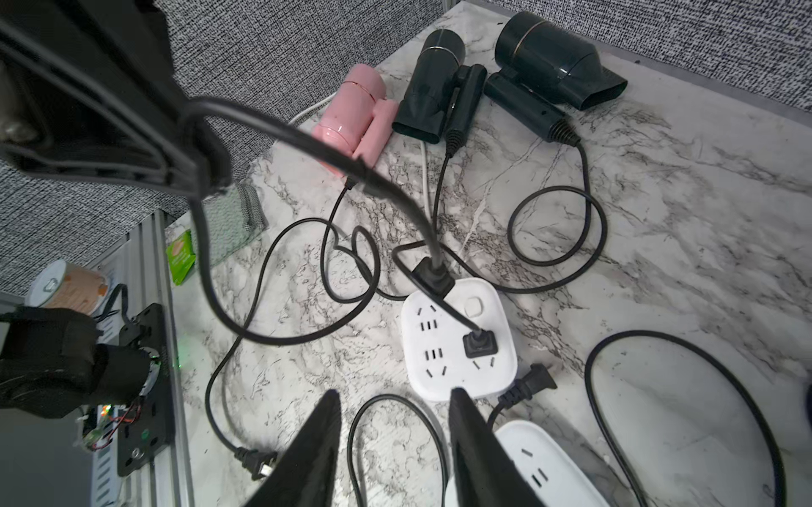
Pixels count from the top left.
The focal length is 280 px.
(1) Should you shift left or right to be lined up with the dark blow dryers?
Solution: Right.
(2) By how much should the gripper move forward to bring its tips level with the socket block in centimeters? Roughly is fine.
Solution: 12 cm.
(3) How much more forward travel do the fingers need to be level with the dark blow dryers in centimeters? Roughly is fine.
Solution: 39 cm.
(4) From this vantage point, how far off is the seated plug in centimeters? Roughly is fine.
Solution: 24 cm.
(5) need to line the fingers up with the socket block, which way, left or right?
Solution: Right.
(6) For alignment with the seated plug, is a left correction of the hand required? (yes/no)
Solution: No.
